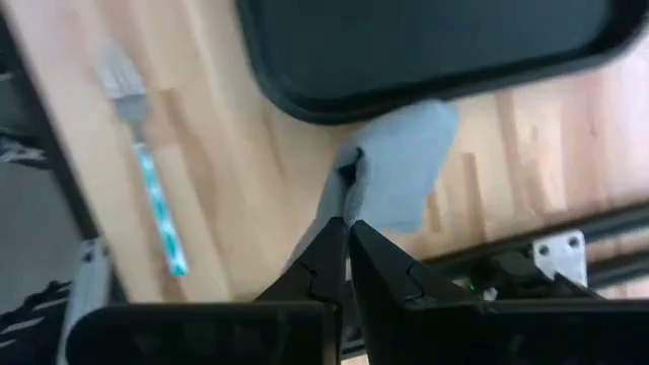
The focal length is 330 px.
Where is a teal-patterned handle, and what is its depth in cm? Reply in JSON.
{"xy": [167, 233], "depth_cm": 31.2}
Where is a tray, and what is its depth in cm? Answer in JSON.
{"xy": [352, 57], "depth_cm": 29.0}
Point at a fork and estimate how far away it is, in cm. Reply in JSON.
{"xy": [118, 72], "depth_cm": 28.2}
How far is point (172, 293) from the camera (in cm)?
33.1
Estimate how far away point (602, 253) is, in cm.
34.4
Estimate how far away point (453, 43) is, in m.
0.29
